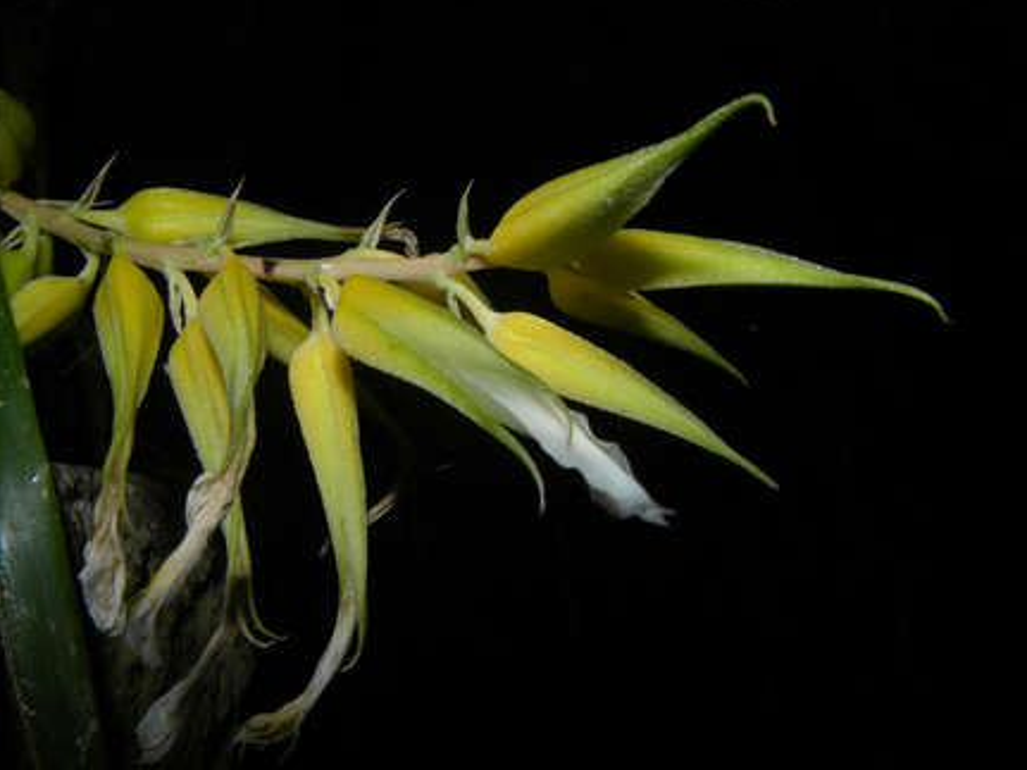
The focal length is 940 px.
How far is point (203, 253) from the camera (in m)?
0.163
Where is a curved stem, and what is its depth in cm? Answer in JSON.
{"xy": [213, 261], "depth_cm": 16.2}
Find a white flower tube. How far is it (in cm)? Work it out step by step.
Location: (484, 387)
Opposite edges: (344, 289), (666, 511)
Apparent size = √((666 − 344)² + (511 − 289)²) = 391 px
Actual size ≈ 5.6 cm
Depth = focal length × actual size ÷ apparent size = 940 × 5.6 ÷ 391 = 13.5 cm
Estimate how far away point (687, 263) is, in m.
0.148
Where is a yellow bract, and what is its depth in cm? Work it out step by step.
Location: (716, 268)
Opposite edges: (577, 258), (940, 306)
Apparent size = √((940 − 577)² + (306 − 258)²) = 366 px
Actual size ≈ 5.8 cm
Depth = focal length × actual size ÷ apparent size = 940 × 5.8 ÷ 366 = 14.9 cm
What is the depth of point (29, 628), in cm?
13.3
